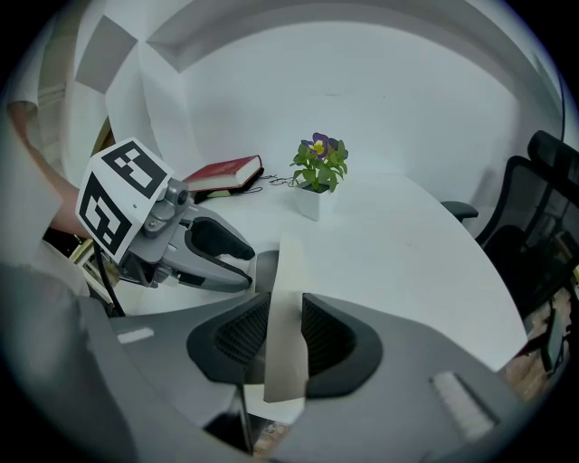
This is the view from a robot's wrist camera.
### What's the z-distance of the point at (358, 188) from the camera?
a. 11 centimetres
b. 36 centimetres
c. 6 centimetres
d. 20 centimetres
b.

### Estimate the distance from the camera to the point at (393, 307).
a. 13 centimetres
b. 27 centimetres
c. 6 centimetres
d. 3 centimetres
a.

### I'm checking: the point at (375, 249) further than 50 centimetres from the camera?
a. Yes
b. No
b.

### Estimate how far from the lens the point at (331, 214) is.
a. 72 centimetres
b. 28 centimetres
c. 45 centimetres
b.

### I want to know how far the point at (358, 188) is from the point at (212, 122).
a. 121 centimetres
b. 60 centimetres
b.

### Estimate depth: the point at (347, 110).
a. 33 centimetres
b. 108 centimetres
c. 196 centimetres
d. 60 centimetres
a.

